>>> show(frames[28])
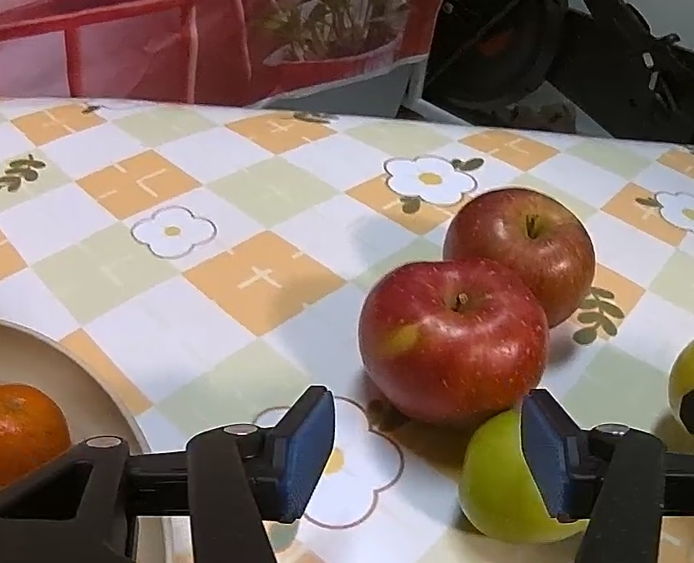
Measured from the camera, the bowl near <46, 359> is 207 mm away.
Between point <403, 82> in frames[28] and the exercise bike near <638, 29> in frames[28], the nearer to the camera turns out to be the exercise bike near <638, 29> in frames[28].
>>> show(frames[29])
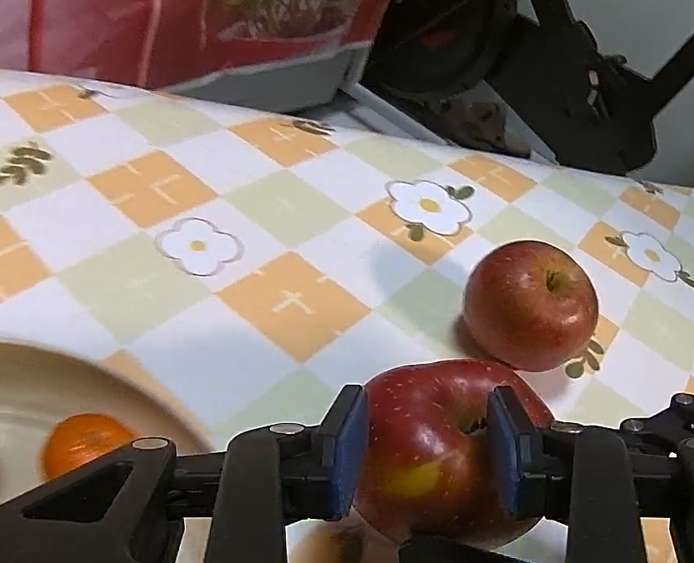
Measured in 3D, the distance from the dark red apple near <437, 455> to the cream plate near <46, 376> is 145 mm.
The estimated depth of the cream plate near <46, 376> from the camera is 210 mm.
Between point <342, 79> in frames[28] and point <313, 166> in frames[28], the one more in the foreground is point <313, 166> in frames[28].
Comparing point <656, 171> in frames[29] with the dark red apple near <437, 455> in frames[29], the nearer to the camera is the dark red apple near <437, 455> in frames[29].
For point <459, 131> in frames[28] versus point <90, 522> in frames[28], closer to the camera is point <90, 522> in frames[28].
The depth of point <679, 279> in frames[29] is 413 mm.
